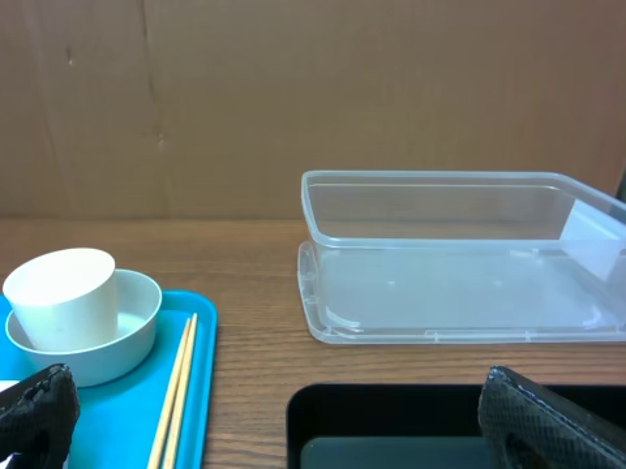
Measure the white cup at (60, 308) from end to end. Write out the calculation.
Physical size ≈ 7.9 cm
Edges: (56, 252), (64, 351)
Size in the image = sqrt((64 - 56)^2 + (351 - 252)^2) = 99 px
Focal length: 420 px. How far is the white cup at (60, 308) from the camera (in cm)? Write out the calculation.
Depth = focal length * physical size / size in the image = 420 * 7.9 / 99 = 33.5 cm
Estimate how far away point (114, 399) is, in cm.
32.3
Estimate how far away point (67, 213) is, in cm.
63.9
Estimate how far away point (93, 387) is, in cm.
33.3
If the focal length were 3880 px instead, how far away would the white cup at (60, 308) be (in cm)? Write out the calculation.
Depth = focal length * physical size / size in the image = 3880 * 7.9 / 99 = 309.6 cm
